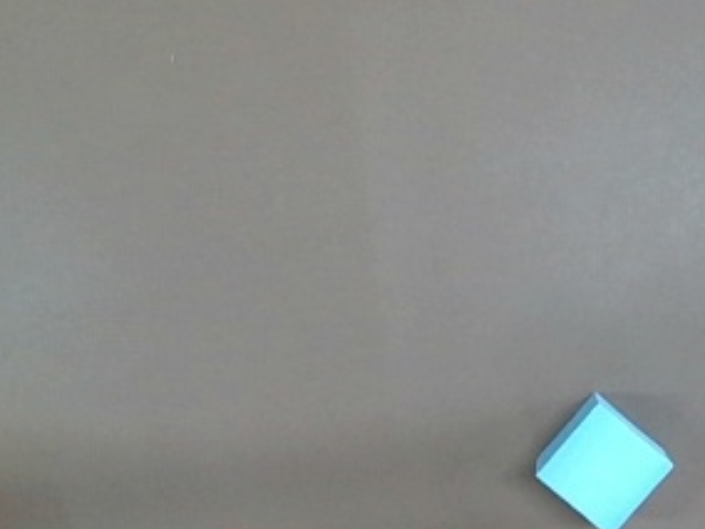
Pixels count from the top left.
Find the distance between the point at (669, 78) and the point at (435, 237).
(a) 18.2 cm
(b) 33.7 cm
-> a
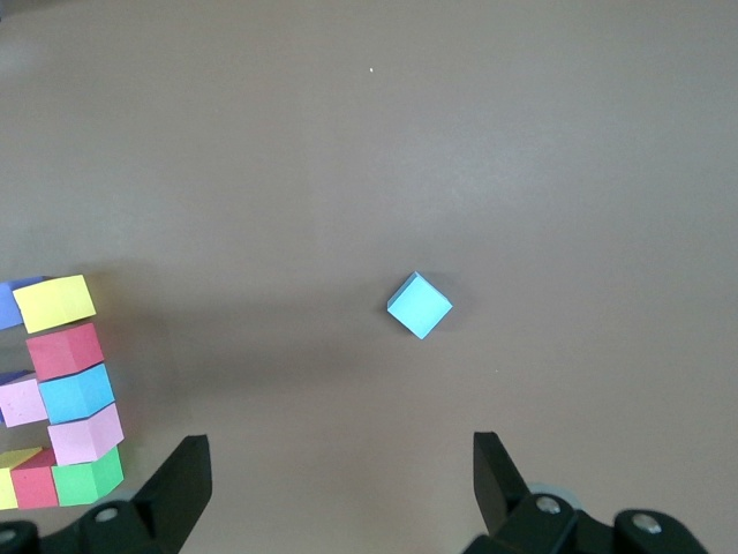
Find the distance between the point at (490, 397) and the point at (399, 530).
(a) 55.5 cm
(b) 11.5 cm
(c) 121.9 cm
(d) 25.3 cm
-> d
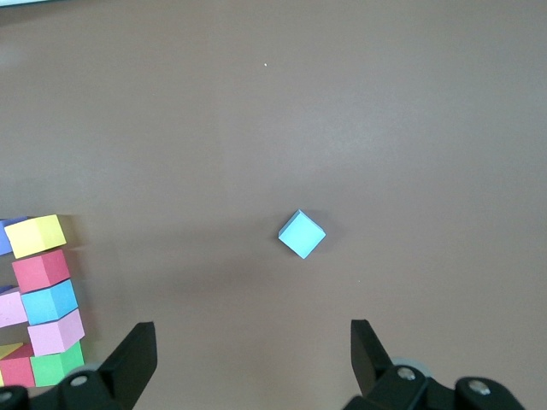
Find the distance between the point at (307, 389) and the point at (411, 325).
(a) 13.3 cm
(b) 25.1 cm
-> b
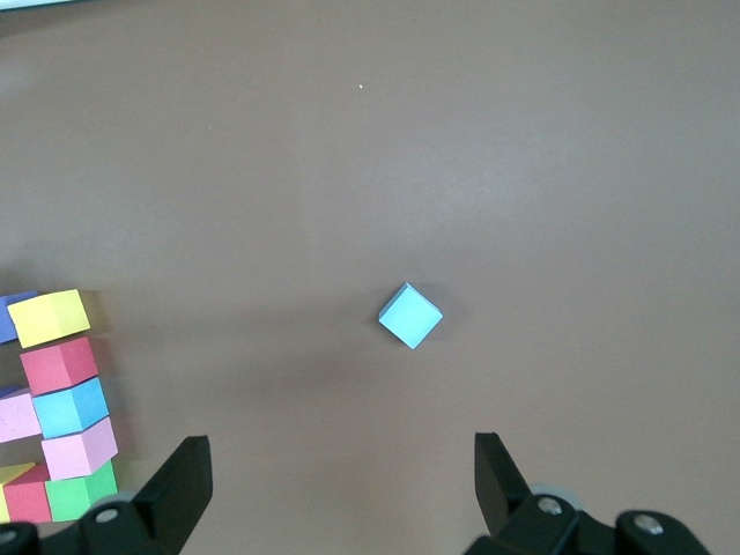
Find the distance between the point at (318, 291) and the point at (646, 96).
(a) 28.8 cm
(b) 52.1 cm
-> b
